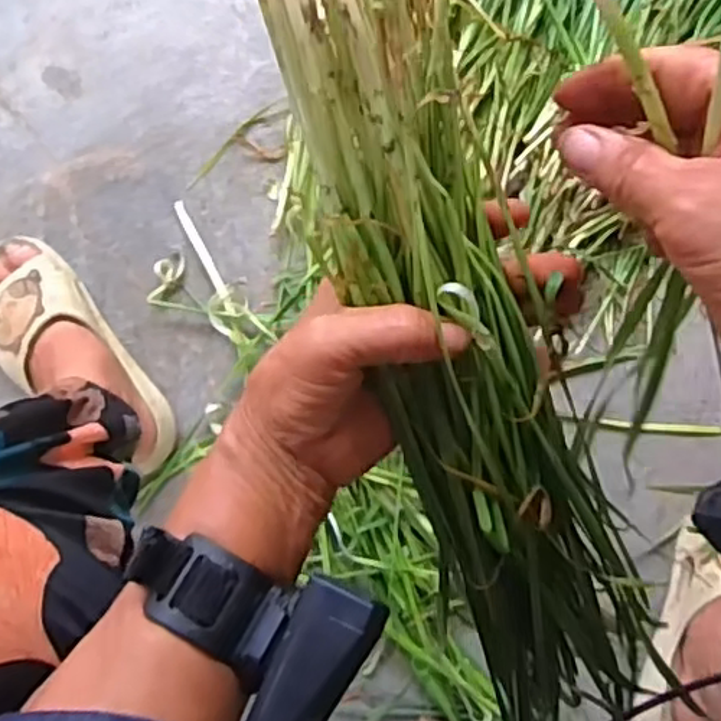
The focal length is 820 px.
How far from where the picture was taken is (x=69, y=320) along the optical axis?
28.80 inches

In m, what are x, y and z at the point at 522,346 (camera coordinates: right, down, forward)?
(0.073, -0.006, 0.367)

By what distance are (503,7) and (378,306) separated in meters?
0.554

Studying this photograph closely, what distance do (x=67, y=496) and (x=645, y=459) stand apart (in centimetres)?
54.7

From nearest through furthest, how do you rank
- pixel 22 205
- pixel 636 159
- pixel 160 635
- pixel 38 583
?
pixel 636 159 < pixel 160 635 < pixel 38 583 < pixel 22 205

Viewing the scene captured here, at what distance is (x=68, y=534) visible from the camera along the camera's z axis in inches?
16.17

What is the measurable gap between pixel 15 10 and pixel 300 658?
0.769 metres

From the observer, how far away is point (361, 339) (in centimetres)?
32.6

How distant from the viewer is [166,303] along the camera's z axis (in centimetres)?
80.2

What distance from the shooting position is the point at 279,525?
1.149 ft

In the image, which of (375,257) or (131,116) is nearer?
(375,257)

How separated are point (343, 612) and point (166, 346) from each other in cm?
51.7

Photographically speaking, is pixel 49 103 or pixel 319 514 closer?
pixel 319 514

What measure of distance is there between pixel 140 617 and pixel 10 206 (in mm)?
599

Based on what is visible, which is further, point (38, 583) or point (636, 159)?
point (38, 583)

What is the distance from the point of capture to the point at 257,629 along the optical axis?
0.338 m

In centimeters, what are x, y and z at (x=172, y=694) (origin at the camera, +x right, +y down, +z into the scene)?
(-7.0, 12.4, 31.5)

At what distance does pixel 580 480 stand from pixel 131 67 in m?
0.644

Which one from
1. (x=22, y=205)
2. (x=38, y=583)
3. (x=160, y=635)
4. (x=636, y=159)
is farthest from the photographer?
(x=22, y=205)

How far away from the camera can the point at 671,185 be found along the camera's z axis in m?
0.273

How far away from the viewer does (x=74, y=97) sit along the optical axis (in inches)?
32.72

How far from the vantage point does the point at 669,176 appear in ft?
0.905

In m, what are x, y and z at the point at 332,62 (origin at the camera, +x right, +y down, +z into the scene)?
(-0.010, -0.109, 0.299)
